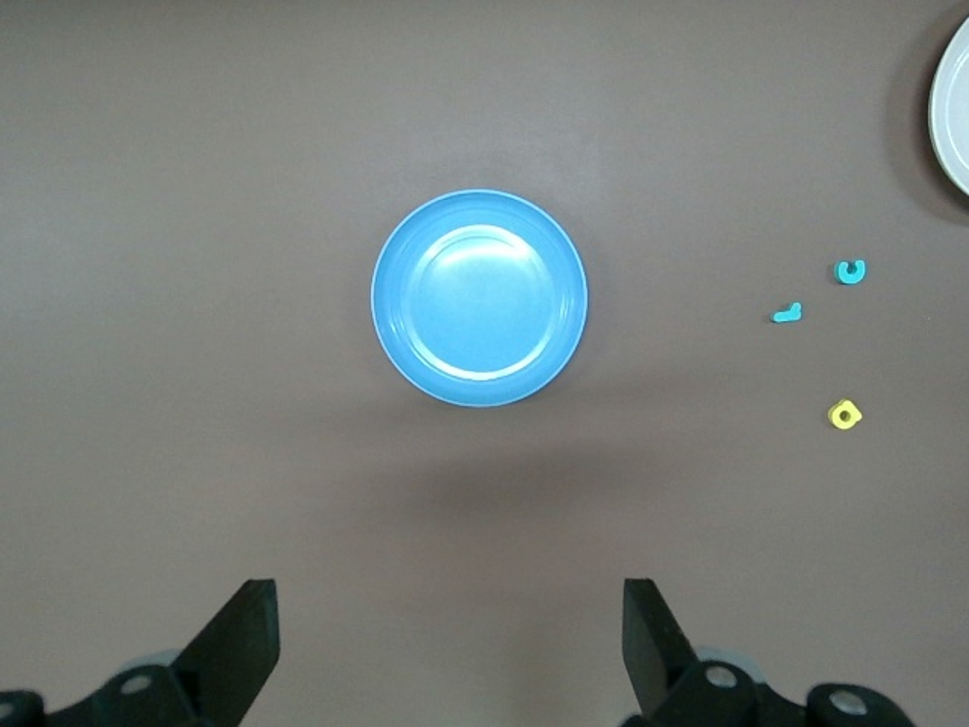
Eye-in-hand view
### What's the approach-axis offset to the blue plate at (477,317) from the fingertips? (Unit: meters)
0.398 m

